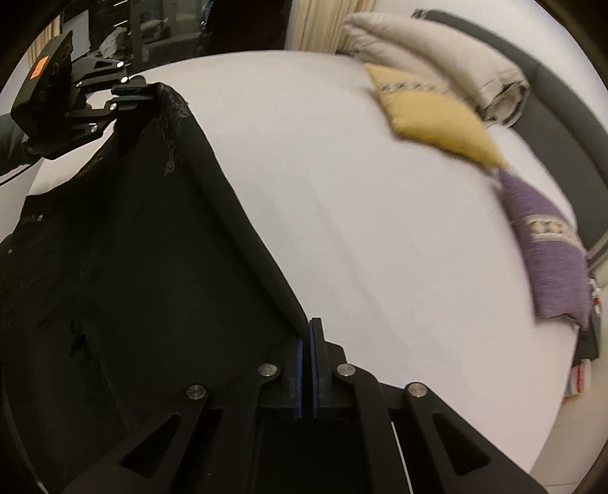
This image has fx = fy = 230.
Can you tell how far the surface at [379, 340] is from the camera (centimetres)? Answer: About 28.5 centimetres.
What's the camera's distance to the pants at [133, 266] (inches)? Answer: About 8.3 inches.
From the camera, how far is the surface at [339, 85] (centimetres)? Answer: About 74.7 centimetres.
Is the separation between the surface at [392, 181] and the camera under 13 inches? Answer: Nope.
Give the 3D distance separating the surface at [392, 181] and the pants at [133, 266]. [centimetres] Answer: About 48.4 centimetres.
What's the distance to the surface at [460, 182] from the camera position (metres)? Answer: About 0.535 metres.
